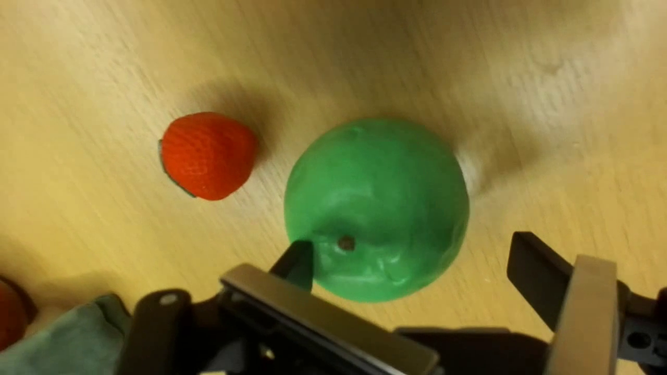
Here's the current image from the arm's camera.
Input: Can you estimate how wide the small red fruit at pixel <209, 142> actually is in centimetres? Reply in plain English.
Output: Measured across, the small red fruit at pixel <209, 142> comes to 4.5 centimetres.
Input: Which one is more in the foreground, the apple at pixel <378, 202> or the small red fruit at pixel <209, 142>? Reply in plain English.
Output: Of the apple at pixel <378, 202> and the small red fruit at pixel <209, 142>, the lower depth value goes to the apple.
